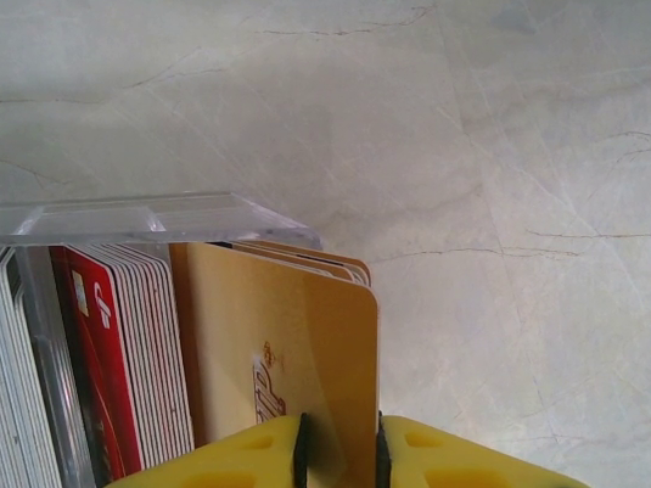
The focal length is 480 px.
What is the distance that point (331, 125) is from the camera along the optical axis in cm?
15.7

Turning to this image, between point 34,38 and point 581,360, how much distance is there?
0.717 feet

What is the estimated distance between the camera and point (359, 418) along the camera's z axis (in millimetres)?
78

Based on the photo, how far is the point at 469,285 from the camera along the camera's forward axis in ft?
0.57

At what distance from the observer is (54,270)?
116 millimetres

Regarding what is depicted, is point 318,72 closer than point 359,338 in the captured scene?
No

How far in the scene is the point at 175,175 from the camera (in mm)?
156

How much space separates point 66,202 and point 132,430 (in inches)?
3.34

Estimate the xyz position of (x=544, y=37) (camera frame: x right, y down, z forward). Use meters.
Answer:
(0.072, -0.068, 0.156)

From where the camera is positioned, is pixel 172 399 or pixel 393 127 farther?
pixel 393 127

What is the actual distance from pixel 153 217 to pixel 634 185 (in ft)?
0.54

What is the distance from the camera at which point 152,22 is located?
0.481 ft

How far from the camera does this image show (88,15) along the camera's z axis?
0.14m

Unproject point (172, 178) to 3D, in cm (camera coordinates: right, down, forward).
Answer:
(-5.0, -2.1, 15.6)

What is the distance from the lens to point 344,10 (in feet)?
0.49

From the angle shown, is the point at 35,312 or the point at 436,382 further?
the point at 436,382
